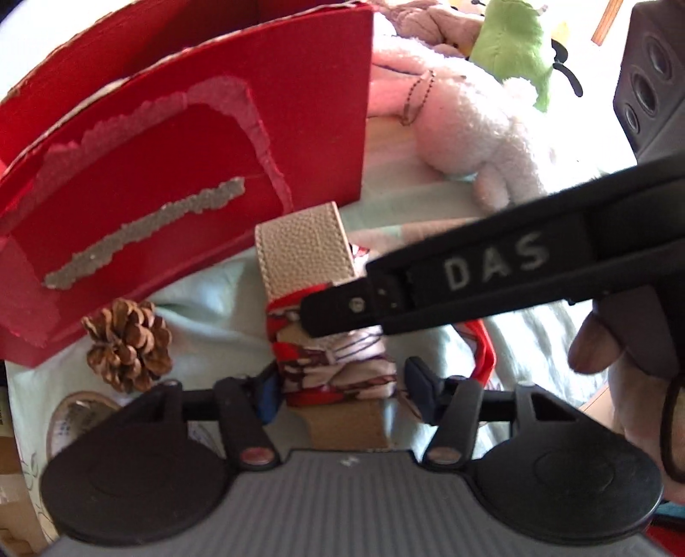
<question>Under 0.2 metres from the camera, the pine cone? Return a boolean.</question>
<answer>true</answer>
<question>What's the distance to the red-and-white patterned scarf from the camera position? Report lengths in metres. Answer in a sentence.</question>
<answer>The camera is separated from the red-and-white patterned scarf by 0.118 metres.</answer>
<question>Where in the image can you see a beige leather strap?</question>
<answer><302, 253></answer>
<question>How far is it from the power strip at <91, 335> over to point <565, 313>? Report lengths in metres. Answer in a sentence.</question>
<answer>I can't tell, because I don't see any power strip.</answer>
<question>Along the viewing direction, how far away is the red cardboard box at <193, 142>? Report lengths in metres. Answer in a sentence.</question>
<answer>The distance from the camera to the red cardboard box at <193, 142> comes out to 0.108 metres.</answer>
